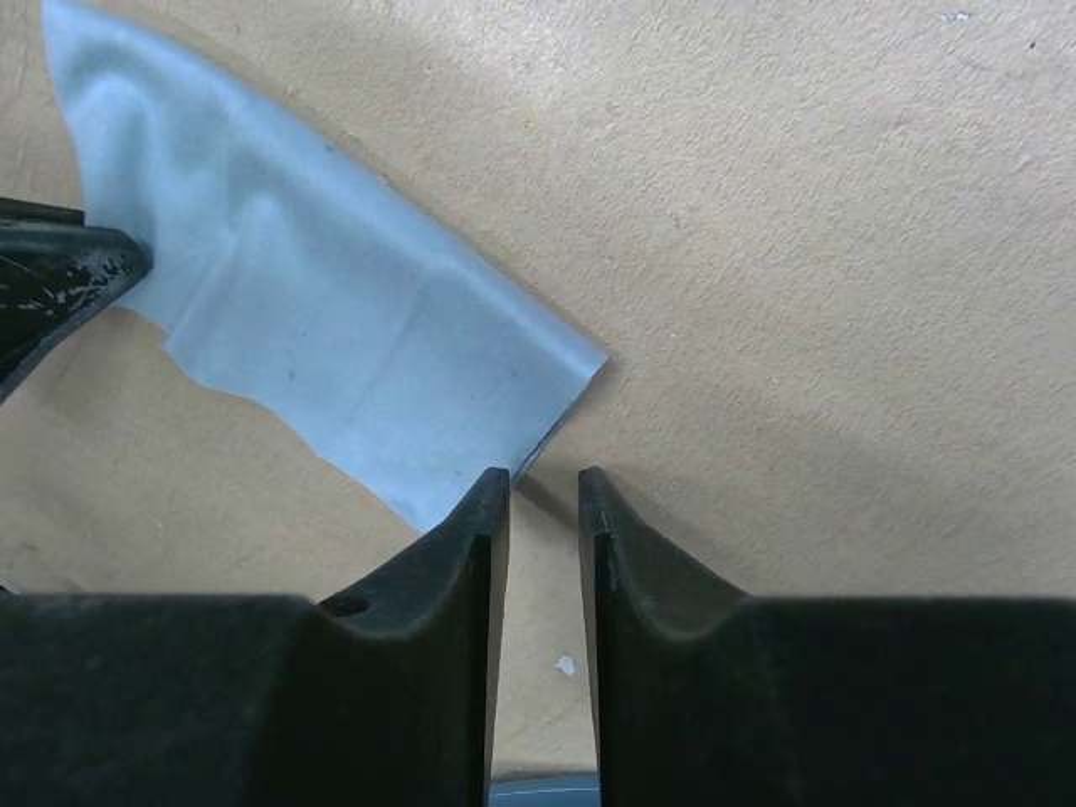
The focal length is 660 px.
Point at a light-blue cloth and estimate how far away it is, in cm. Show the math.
Position in the image: (300, 293)
Opposite edges: (66, 118), (532, 458)
Size in pixels = sqrt((532 - 66)^2 + (458 - 118)^2) = 577 px
True size: about 13.7 cm
Depth = focal length * true size / size in pixels = 660 * 13.7 / 577 = 15.7 cm
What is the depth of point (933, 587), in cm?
14.0
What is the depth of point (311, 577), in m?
0.184
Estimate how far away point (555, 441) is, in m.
0.151
